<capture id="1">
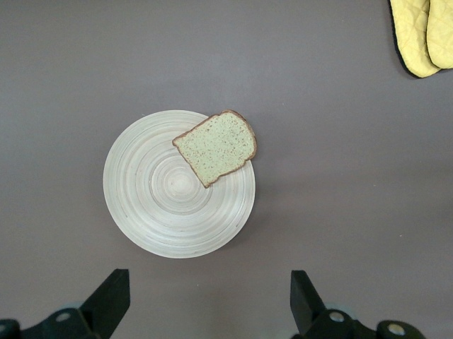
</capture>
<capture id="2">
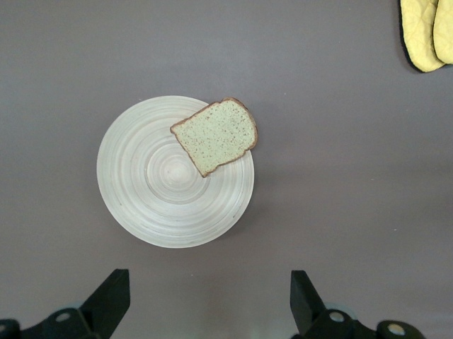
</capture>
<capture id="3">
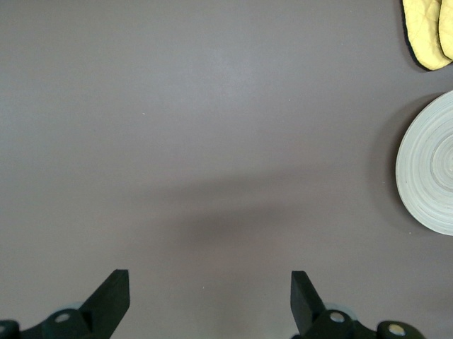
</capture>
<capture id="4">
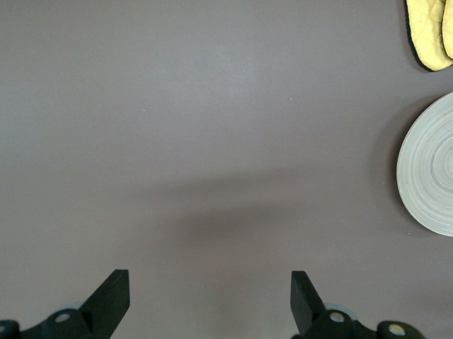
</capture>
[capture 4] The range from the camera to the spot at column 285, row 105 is 52.3 cm.
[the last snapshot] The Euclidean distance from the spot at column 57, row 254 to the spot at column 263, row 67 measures 56.8 cm.
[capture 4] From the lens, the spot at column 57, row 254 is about 57.5 cm away.
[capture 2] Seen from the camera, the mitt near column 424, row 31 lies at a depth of 49.6 cm.
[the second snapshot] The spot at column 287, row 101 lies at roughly 53.6 cm from the camera.
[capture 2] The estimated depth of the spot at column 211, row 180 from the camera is 55.3 cm.
